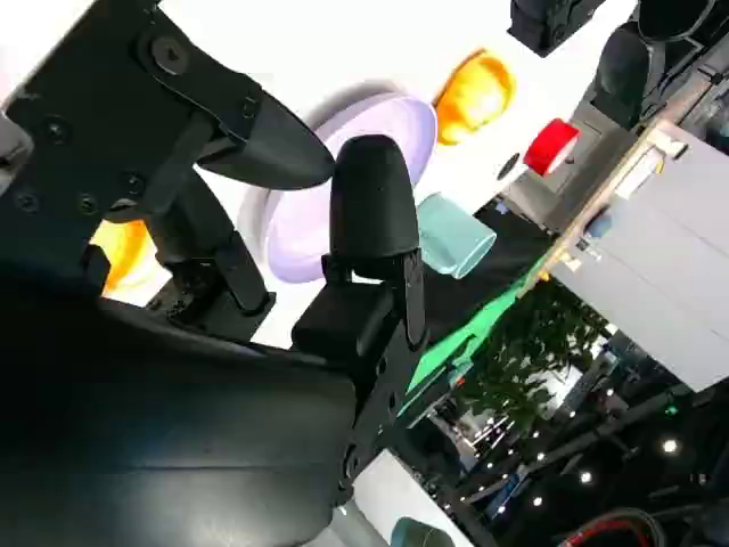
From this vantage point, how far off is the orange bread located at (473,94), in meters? 0.404 m.
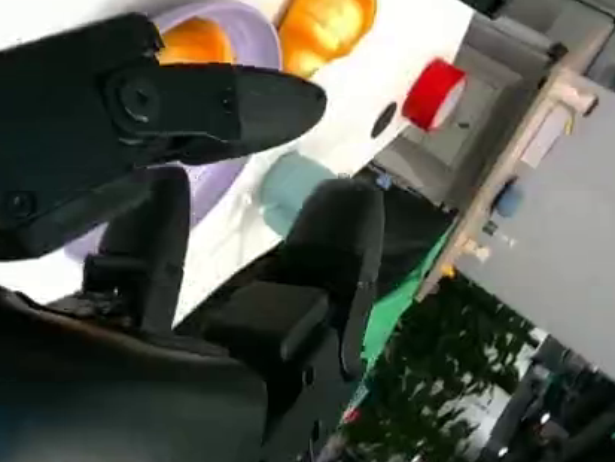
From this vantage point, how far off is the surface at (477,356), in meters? 3.920 m.
